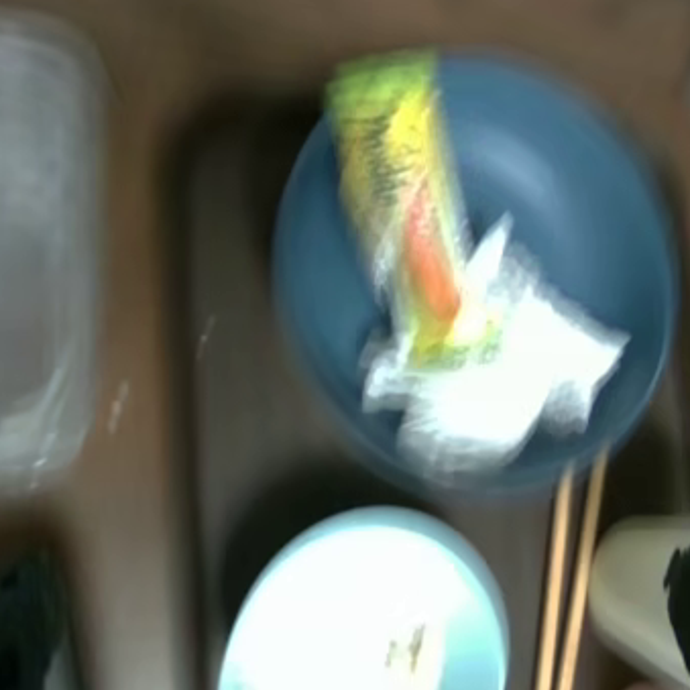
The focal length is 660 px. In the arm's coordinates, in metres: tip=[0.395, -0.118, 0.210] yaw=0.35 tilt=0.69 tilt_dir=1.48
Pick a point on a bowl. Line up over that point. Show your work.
Bowl: at (548, 167)
Going straight down, the gripper lands at: (201, 491)
Offset right in the picture ~ 0.163 m
Offset up in the picture ~ 0.162 m
Picture right, in the arm's axes = (cos(yaw), sin(yaw)) = (cos(0.35), sin(0.35)) = (0.939, 0.343)
Picture up, in the arm's axes = (-sin(yaw), cos(yaw)) = (-0.343, 0.939)
Move = offset right * picture right + offset up * picture up = 0.163 * (0.939, 0.343) + 0.162 * (-0.343, 0.939) = (0.097, 0.208) m
New position = tip + move = (0.395, -0.118) + (0.097, 0.208) = (0.492, 0.090) m
Distance to move = sqrt(0.097**2 + 0.208**2) = 0.230 m
Lined up before moving (within 0.02 m)? 0.230 >= 0.02, so no
